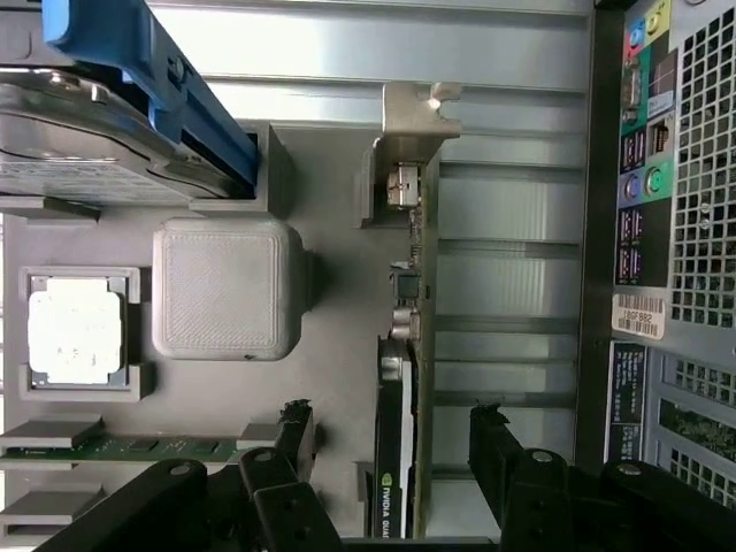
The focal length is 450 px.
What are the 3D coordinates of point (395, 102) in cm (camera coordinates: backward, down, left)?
(-10.8, -4.3, -0.7)

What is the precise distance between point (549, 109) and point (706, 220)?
9.9cm

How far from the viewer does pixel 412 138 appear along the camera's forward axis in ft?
0.372

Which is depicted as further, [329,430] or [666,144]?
[329,430]

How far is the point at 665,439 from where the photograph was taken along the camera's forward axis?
0.210 meters

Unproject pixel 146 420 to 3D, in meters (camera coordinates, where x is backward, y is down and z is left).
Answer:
(-0.229, 0.071, 0.112)

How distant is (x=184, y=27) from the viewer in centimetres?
22.8

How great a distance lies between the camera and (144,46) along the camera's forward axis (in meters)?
0.083

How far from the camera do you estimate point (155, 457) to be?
0.672ft

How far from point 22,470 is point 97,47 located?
0.791 ft

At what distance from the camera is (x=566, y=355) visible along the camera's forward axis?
236 mm

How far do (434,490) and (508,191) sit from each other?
0.163 m

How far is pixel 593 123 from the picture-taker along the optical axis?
0.715 feet

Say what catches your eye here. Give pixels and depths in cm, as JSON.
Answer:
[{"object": "square processor chip", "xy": [74, 330], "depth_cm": 21.0}, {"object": "blue bracket", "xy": [160, 81], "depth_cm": 9.3}, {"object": "narrow green memory stick", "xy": [125, 445], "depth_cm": 21.4}, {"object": "grey block", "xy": [225, 288], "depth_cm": 8.8}, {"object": "grey holder tray", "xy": [339, 322], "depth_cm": 23.1}, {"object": "gpu", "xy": [404, 401], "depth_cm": 15.5}]

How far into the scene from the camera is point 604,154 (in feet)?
0.717

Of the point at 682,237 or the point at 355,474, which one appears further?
the point at 355,474

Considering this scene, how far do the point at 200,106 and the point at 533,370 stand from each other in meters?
0.199

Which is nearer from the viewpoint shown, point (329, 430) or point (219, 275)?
point (219, 275)
